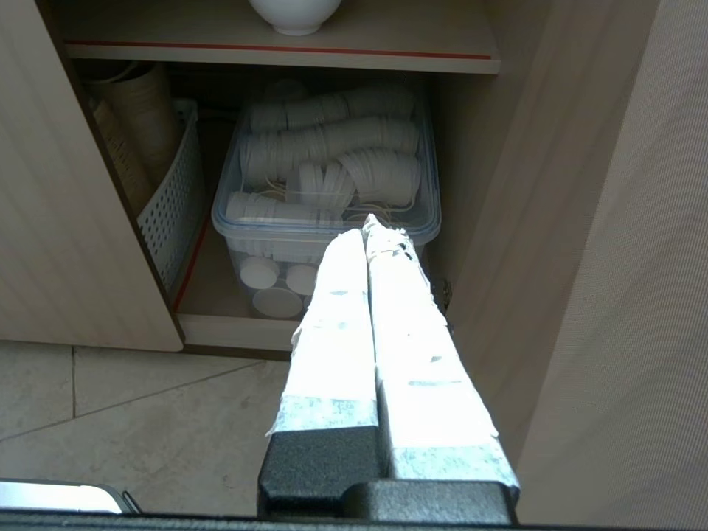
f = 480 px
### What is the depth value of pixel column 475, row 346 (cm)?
Relative to the camera, pixel column 475, row 346 sits at a depth of 55.6 cm.

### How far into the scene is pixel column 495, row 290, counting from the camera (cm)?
The depth at pixel column 495, row 290 is 49.1 cm.

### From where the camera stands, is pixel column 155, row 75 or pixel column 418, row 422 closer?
Checking pixel column 155, row 75 against pixel column 418, row 422, the one with less depth is pixel column 418, row 422.

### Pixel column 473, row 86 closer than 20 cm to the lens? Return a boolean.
False

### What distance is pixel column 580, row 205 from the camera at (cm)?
The depth of pixel column 580, row 205 is 33.5 cm.

